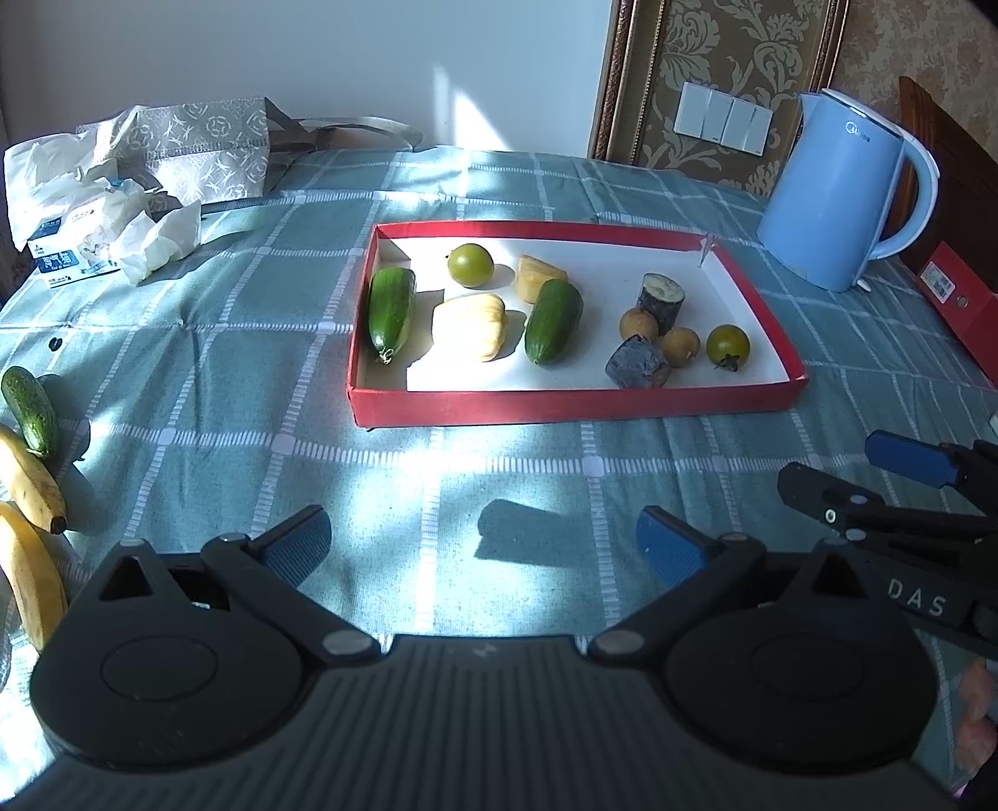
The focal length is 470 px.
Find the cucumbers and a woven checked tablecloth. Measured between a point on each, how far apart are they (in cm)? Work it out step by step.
Cucumbers: at (392, 306), depth ≈ 29.2 cm
Woven checked tablecloth: at (186, 349), depth ≈ 29.7 cm
Offset across the image ≈ 16.6 cm
Depth offset = 29.7 - 29.2 = 0.5 cm
Total distance = sqrt(offset across the image^2 + depth offset^2) = sqrt(16.6^2 + 0.5^2) = 16.6 cm
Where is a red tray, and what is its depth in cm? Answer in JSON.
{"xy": [561, 409], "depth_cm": 26.9}
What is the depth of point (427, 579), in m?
0.21
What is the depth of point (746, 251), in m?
0.47
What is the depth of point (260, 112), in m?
0.39
